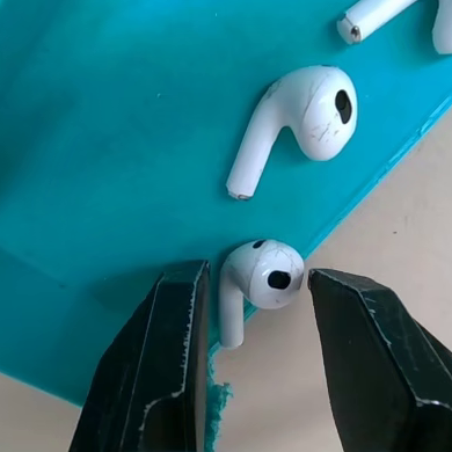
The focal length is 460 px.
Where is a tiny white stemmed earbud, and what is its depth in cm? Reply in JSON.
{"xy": [262, 272], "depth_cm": 8.9}
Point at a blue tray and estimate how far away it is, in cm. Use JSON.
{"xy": [68, 151], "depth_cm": 8.5}
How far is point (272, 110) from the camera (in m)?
0.083
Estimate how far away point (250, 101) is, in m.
0.087
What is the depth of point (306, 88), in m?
0.079
